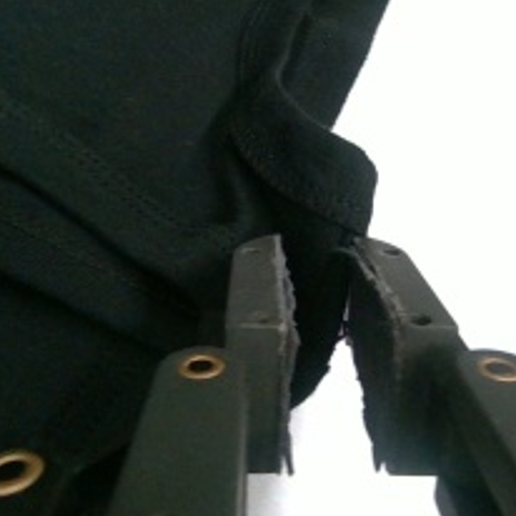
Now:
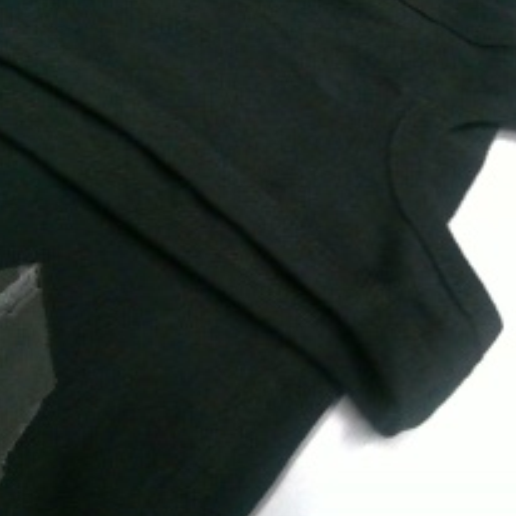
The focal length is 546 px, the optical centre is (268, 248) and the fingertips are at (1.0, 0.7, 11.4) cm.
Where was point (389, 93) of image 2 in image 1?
out of view
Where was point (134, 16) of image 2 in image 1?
out of view
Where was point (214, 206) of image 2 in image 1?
[0, 165]
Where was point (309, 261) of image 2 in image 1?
[139, 225]
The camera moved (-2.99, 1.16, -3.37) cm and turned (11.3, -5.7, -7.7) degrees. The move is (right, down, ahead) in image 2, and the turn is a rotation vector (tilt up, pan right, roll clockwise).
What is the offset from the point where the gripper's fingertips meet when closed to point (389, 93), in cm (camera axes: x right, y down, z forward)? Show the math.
In image 1: out of view, so can't triangulate
Estimated depth ≈ 21.9 cm
Right of the camera = (x - centre x) · depth / focal length = (389 - 268) · 21.9 / 546 = 4.9 cm
Down from the camera = (y - centre y) · depth / focal length = (93 - 248) · 21.9 / 546 = -6.2 cm
From the fingertips = (right, down, depth) - fingertips = (4.9, -6.2, 21.9) - (1.0, 0.7, 11.4) = (3.9, -6.9, 10.5) cm
If I closed now, would that point be between the fingertips? no
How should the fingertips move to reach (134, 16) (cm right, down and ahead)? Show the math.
In image 1: out of view, so can't triangulate
Estimated depth ≈ 20.0 cm
Right of the camera = (x - centre x) · depth / focal length = (134 - 268) · 20.0 / 546 = -4.9 cm
Down from the camera = (y - centre y) · depth / focal length = (16 - 248) · 20.0 / 546 = -8.5 cm
From the fingertips = (right, down, depth) - fingertips = (-4.9, -8.5, 20.0) - (1.0, 0.7, 11.4) = (-5.9, -9.2, 8.6) cm
If I closed now, would that point be between the fingertips? no
